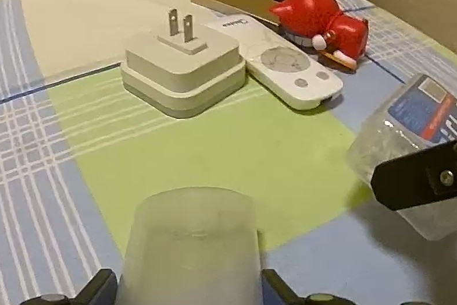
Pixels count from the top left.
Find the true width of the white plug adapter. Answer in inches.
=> about 2.8 inches
